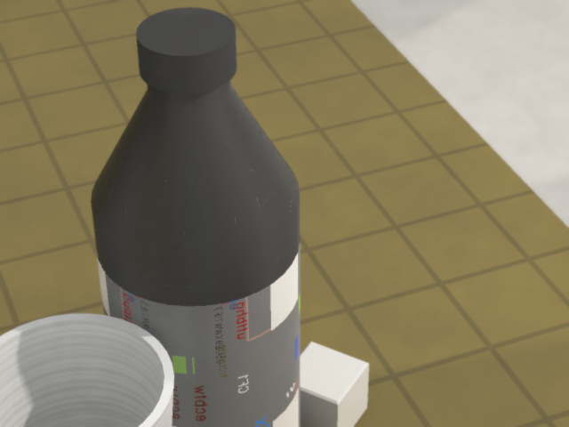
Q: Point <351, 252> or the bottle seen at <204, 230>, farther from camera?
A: Point <351, 252> is the more distant one.
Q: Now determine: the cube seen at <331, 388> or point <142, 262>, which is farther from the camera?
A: The more distant is the cube seen at <331, 388>.
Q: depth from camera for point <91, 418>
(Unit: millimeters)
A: It's about 450 mm away.
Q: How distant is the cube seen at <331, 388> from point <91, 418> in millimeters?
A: Roughly 106 mm.
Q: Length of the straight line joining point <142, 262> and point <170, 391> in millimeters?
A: It comes to 41 mm.
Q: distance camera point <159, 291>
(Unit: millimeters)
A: 413 mm, roughly.
